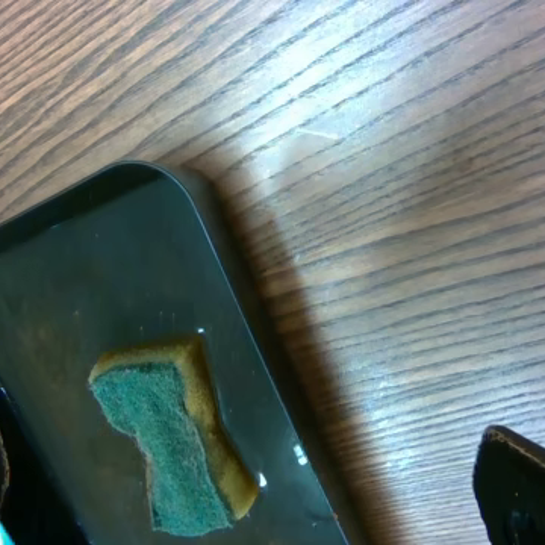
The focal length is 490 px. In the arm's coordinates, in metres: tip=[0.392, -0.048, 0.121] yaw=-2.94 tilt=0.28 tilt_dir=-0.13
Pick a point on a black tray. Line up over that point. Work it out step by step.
Black tray: at (106, 273)
Spot straight below the gripper: (318, 259)
Offset right in the image ≈ -0.100 m
Offset up in the image ≈ -0.016 m
Image right, in the arm's axes = (cos(yaw), sin(yaw)) = (cos(-2.94), sin(-2.94)) = (-0.980, -0.200)
Image up, in the arm's axes = (-sin(yaw), cos(yaw)) = (0.200, -0.980)
Move = offset right × image right + offset up × image up = -0.100 × (-0.980, -0.200) + (-0.016) × (0.200, -0.980) = (0.095, 0.036) m
New position = tip + move = (0.392, -0.048) + (0.095, 0.036) = (0.487, -0.012) m
Distance to move = √(0.095² + 0.036²) = 0.102 m
Lined up already (within 0.02 m)? 0.102 ≥ 0.02, so no
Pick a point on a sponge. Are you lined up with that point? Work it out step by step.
Sponge: at (149, 379)
Spot straight below the gripper: (318, 259)
Offset right in the image ≈ -0.068 m
Offset up in the image ≈ -0.053 m
Image right, in the arm's axes = (cos(yaw), sin(yaw)) = (cos(-2.94), sin(-2.94)) = (-0.980, -0.200)
Image up, in the arm's axes = (-sin(yaw), cos(yaw)) = (0.200, -0.980)
Move = offset right × image right + offset up × image up = -0.068 × (-0.980, -0.200) + (-0.053) × (0.200, -0.980) = (0.056, 0.066) m
New position = tip + move = (0.392, -0.048) + (0.056, 0.066) = (0.448, 0.018) m
Distance to move = √(0.056² + 0.066²) = 0.087 m
Lined up (within 0.02 m)? 0.087 ≥ 0.02, so no
